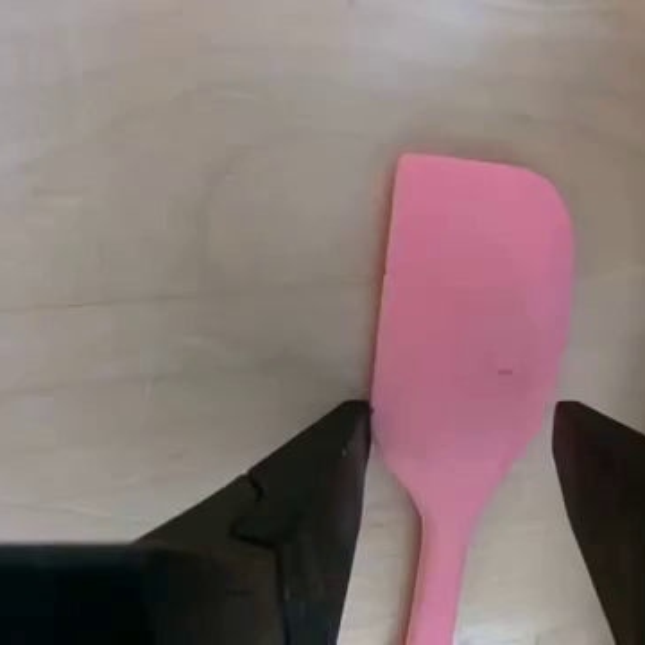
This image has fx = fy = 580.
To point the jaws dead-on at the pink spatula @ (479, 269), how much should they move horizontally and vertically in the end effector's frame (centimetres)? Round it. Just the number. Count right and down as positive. [0, -3]
